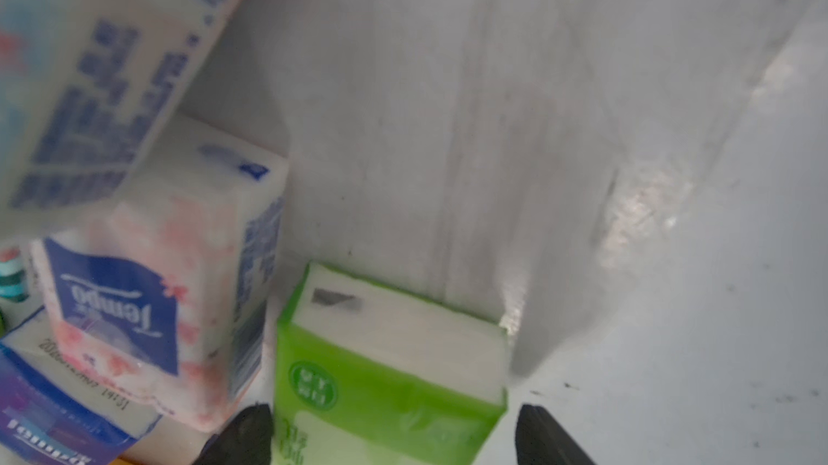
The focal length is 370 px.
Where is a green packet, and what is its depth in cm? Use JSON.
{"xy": [392, 365], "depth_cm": 7.6}
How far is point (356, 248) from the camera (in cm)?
9.6
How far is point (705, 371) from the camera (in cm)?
8.7
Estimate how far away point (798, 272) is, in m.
0.072
